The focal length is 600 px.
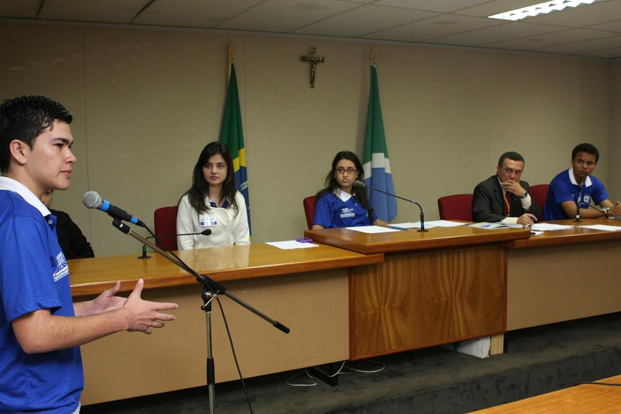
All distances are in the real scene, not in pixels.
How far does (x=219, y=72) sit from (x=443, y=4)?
2019 mm

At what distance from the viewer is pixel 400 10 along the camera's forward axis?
15.2 feet

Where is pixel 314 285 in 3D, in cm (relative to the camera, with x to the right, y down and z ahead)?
(2, 39, 301)

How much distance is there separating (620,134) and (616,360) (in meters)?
4.78

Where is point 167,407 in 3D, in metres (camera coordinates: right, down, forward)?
(-0.69, 0.96, 2.88)

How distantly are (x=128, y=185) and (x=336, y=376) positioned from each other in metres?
2.75

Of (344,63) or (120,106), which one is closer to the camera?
(120,106)

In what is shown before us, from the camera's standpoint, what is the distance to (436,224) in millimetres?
3910

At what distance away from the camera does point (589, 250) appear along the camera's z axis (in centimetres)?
389

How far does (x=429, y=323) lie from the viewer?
3.29m

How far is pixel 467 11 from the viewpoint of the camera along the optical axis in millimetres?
4727

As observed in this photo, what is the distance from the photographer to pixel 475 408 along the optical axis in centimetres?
318

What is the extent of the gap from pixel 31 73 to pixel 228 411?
10.6ft

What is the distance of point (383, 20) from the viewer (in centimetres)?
499

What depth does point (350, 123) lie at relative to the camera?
235 inches

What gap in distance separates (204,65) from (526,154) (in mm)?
3960

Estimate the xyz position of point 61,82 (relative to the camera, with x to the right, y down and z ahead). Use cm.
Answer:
(-197, -99, 473)

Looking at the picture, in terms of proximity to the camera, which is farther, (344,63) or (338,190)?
(344,63)

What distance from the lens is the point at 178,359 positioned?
2742mm

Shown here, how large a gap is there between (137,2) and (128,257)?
2.02 m

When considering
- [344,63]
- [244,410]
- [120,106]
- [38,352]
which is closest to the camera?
[38,352]

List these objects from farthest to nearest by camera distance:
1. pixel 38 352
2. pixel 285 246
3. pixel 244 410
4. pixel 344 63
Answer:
pixel 344 63, pixel 285 246, pixel 244 410, pixel 38 352

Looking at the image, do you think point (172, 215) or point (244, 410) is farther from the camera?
point (172, 215)
